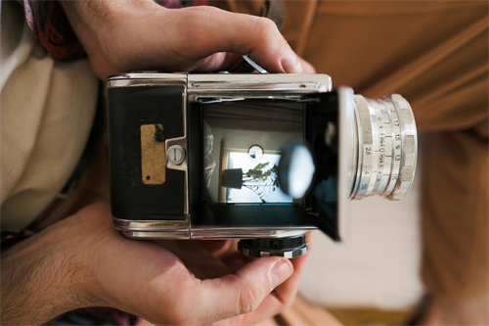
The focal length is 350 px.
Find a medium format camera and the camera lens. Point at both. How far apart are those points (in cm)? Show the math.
Medium format camera: pixel (251, 158), depth ~ 20.0 cm
Camera lens: pixel (383, 147), depth ~ 19.4 cm
Gap across the image ~ 7.4 cm
Depth gap = 20.0 - 19.4 = 0.6 cm
Total distance = sqrt(gap across the image**2 + depth gap**2) = sqrt(7.4**2 + 0.6**2) = 7.4 cm
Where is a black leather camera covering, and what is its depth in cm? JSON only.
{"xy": [130, 152], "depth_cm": 18.2}
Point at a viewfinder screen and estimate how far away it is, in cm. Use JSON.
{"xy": [247, 148], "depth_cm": 20.0}
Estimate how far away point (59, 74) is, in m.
0.238
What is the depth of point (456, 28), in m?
0.281
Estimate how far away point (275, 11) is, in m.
0.227
